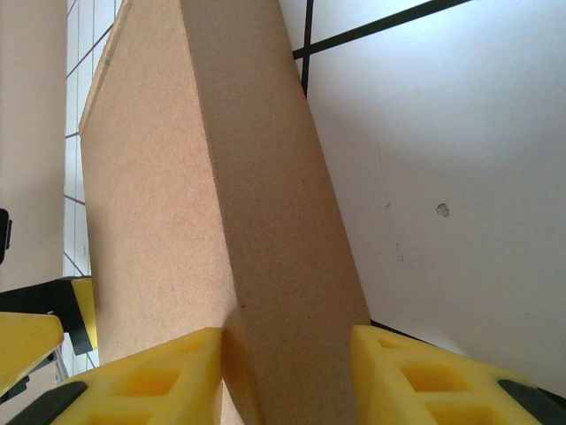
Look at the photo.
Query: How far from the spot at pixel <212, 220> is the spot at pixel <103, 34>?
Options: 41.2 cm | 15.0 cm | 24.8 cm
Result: 41.2 cm
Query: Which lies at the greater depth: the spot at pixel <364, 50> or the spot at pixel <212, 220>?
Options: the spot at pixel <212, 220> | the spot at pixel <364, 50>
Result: the spot at pixel <364, 50>
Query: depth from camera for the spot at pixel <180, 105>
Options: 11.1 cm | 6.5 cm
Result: 11.1 cm
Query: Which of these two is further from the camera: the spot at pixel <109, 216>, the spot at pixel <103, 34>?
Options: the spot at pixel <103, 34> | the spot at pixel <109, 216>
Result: the spot at pixel <103, 34>
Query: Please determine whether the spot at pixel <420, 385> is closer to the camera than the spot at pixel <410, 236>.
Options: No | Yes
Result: Yes
